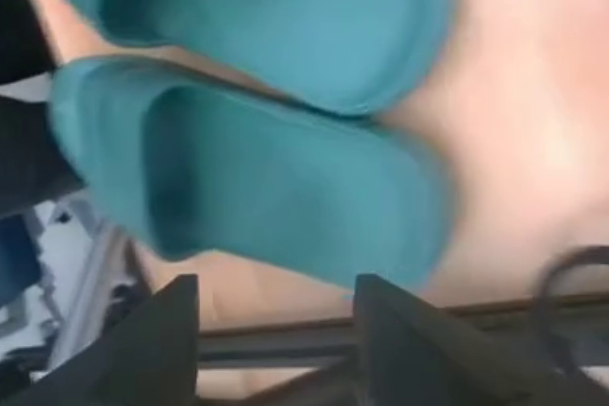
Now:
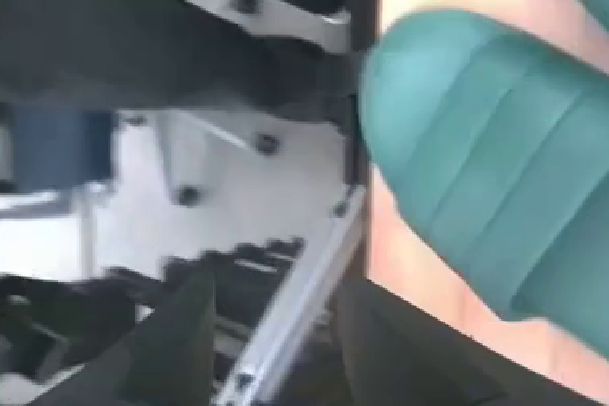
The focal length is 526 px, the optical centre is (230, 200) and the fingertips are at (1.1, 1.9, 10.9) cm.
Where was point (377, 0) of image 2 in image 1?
[55, 65]
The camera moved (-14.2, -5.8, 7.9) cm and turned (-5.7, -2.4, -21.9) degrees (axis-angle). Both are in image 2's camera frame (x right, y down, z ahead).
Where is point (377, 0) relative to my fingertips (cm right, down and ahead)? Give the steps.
Same point in image 1: (55, 65)
Lens distortion: small
With the camera's turn undone = (55, 65) rotated by (5.7, 2.4, 21.9) degrees = (147, -43)
Shift in x = 147 - 377 = -230 px
Pixels from centre = 147 - 230 = -83 px
Depth = (focal length × move right - pixels from centre × move ahead) / shift = (526 × (-14.2) - (-83) × 7.9) / (-230) = (-7469.2 - (-655.7)) / (-230) = -6813.5 / (-230) = 29.6 cm
Right of the camera = (x - centre x) × depth / focal length = (377 - 230) × 29.6 / 526 = 8.3 cm
Down from the camera = (y - centre y) × depth / focal length = (0 - 200) × 29.6 / 526 = -11.3 cm
From the fingertips = (right, down, depth) - fingertips = (8.3, -11.3, 29.6) - (1.1, 1.9, 10.9) = (7.2, -13.2, 18.7) cm
If I closed now, would that point be between the fingertips? no
